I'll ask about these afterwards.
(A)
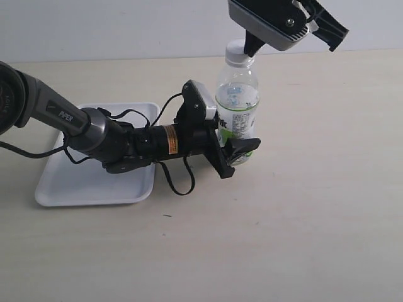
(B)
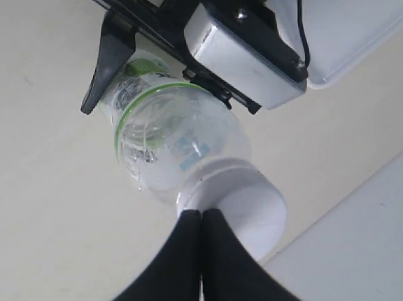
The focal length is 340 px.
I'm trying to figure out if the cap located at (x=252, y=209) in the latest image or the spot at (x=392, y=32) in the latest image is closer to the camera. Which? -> The cap located at (x=252, y=209) in the latest image.
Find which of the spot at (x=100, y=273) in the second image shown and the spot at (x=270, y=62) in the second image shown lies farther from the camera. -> The spot at (x=100, y=273) in the second image shown.
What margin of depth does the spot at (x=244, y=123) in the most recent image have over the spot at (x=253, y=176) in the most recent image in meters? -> ~0.261 meters.
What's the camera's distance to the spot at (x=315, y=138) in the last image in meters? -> ~0.437 meters.
